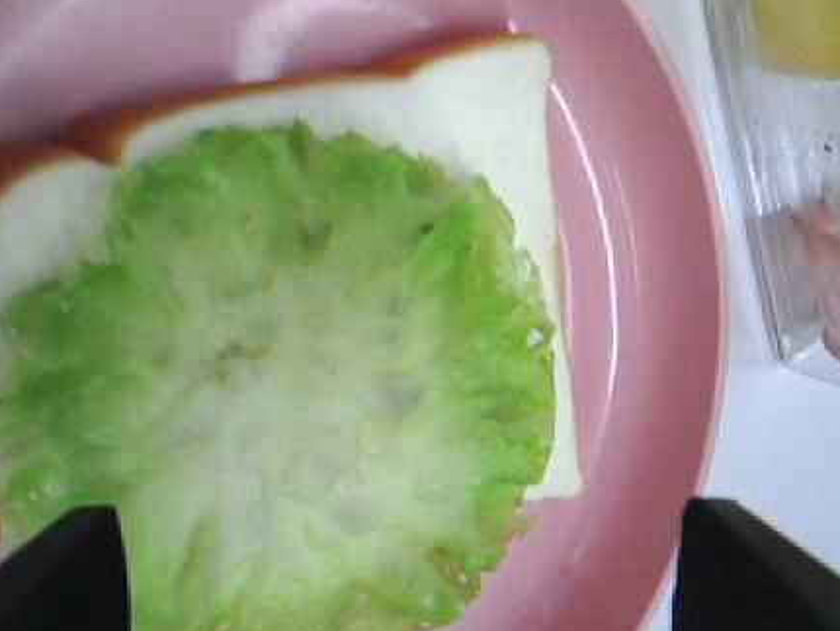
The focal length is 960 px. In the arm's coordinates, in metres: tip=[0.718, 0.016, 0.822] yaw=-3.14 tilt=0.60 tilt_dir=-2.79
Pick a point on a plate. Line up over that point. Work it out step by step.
Plate: at (57, 6)
Going straight down, the gripper lands at: (195, 435)
Gap right in the picture: about -0.017 m
Gap up in the picture: about 0.074 m
Picture right, in the arm's axes = (cos(yaw), sin(yaw)) = (cos(-3.14), sin(-3.14)) = (-1.000, -0.002)
Picture up, in the arm's axes = (-sin(yaw), cos(yaw)) = (0.002, -1.000)
Move = gap right * picture right + gap up * picture up = -0.017 * (-1.000, -0.002) + 0.074 * (0.002, -1.000) = (0.017, -0.074) m
Goal = tip + move = (0.718, 0.016) + (0.017, -0.074) = (0.735, -0.058) m
Distance to move = sqrt(0.017^2 + (-0.074)^2) = 0.076 m
Lined up already (within 0.02 m)? 0.076 >= 0.02, so no
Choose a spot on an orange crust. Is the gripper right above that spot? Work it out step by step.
Orange crust: at (100, 135)
Going straight down, the gripper lands at: (195, 435)
Gap right in the picture: about -0.013 m
Gap up in the picture: about 0.053 m
Picture right, in the arm's axes = (cos(yaw), sin(yaw)) = (cos(-3.14), sin(-3.14)) = (-1.000, -0.002)
Picture up, in the arm's axes = (-sin(yaw), cos(yaw)) = (0.002, -1.000)
Move = gap right * picture right + gap up * picture up = -0.013 * (-1.000, -0.002) + 0.053 * (0.002, -1.000) = (0.013, -0.053) m
Goal = tip + move = (0.718, 0.016) + (0.013, -0.053) = (0.731, -0.037) m
Distance to move = sqrt(0.013^2 + (-0.053)^2) = 0.055 m
Lined up (within 0.02 m)? 0.055 >= 0.02, so no
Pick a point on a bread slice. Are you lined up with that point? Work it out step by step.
Bread slice: at (22, 217)
Going straight down, the gripper lands at: (195, 435)
Gap right in the picture: about -0.027 m
Gap up in the picture: about 0.039 m
Picture right, in the arm's axes = (cos(yaw), sin(yaw)) = (cos(-3.14), sin(-3.14)) = (-1.000, -0.002)
Picture up, in the arm's axes = (-sin(yaw), cos(yaw)) = (0.002, -1.000)
Move = gap right * picture right + gap up * picture up = -0.027 * (-1.000, -0.002) + 0.039 * (0.002, -1.000) = (0.027, -0.039) m
Goal = tip + move = (0.718, 0.016) + (0.027, -0.039) = (0.745, -0.023) m
Distance to move = sqrt(0.027^2 + (-0.039)^2) = 0.047 m
Lined up (within 0.02 m)? 0.047 >= 0.02, so no
